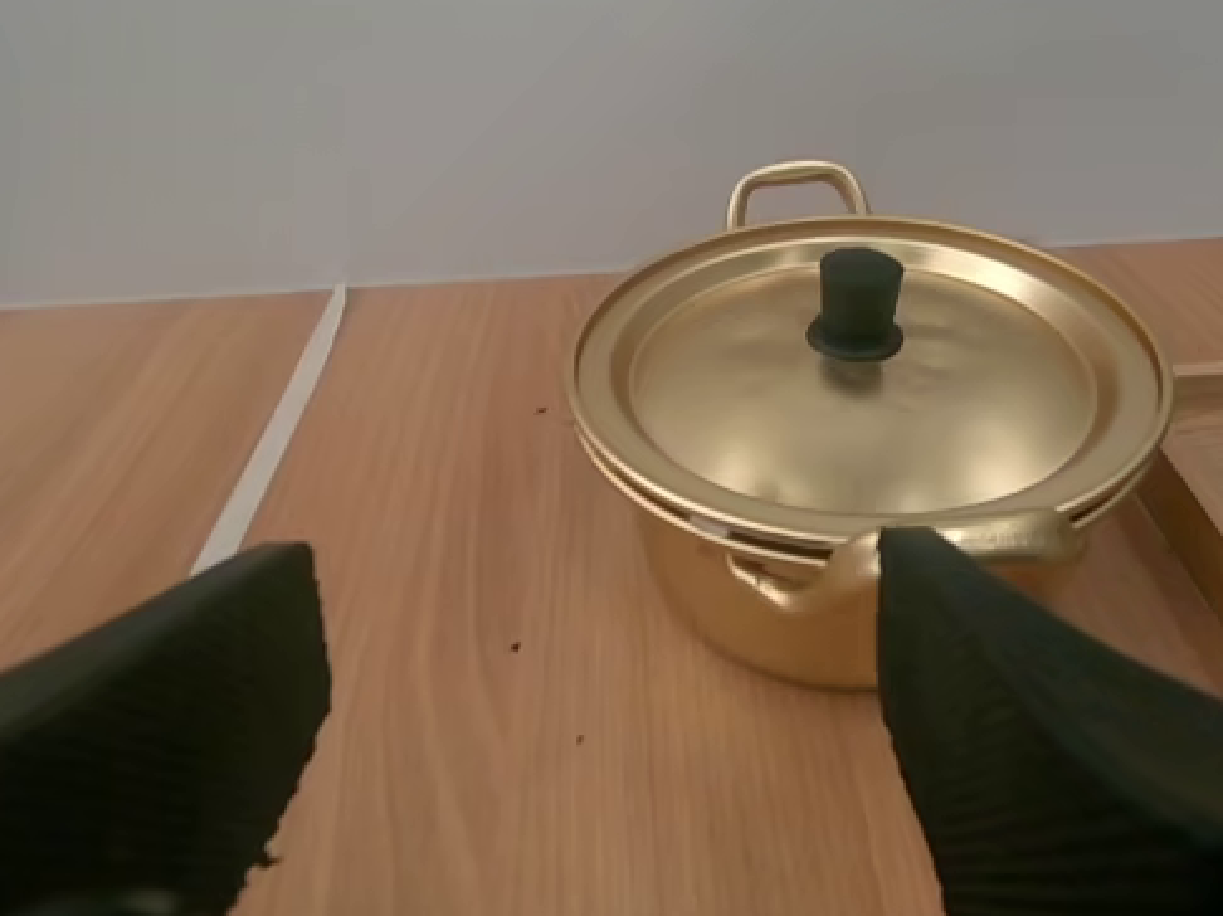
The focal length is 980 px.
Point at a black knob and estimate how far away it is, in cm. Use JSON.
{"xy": [854, 298], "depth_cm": 26.9}
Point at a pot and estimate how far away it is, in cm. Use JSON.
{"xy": [758, 403], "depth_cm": 26.5}
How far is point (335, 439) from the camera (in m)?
0.384
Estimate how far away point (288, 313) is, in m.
0.472
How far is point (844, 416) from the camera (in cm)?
25.8
